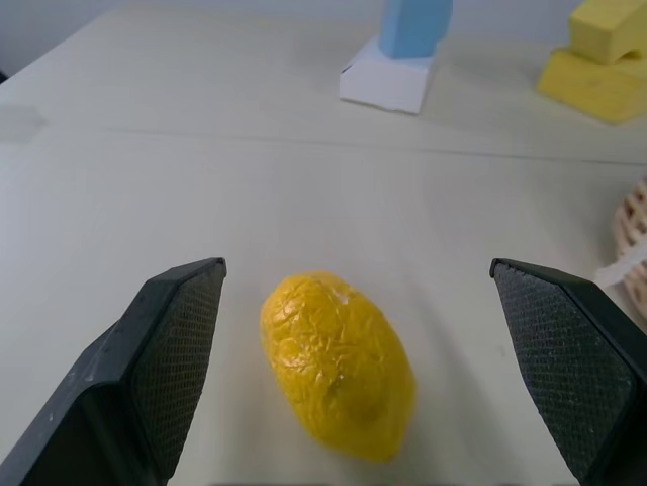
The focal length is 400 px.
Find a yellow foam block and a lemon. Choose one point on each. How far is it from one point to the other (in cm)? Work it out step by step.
Yellow foam block: pixel (610, 93), depth: about 40.3 cm
Lemon: pixel (336, 353), depth: about 13.2 cm
Gap across the image: about 34.7 cm
Depth gap = 40.3 - 13.2 = 27.1 cm
Straight-line distance = sqrt(gap across the image^2 + depth gap^2) = sqrt(34.7^2 + 27.1^2) = 44.0 cm
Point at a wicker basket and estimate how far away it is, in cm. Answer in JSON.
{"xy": [630, 225], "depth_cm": 21.6}
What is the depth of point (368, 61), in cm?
37.4
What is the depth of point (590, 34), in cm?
38.7
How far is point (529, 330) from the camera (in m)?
0.086
